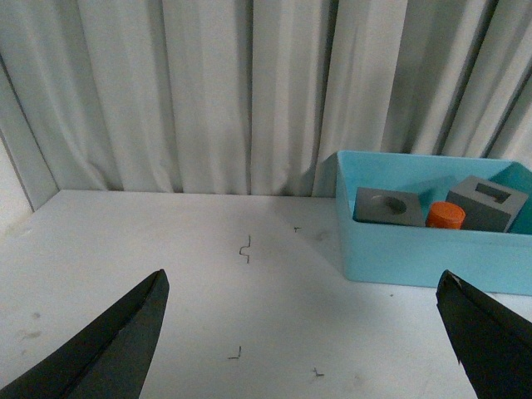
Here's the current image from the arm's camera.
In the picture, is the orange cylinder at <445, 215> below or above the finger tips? above
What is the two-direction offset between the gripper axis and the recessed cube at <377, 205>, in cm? right by 15.6 cm, down by 17.5 cm
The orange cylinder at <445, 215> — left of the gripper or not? no
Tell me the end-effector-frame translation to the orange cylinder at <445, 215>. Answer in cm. right by 24.4 cm, down by 17.5 cm, forward by 31.3 cm
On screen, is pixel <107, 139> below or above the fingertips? above
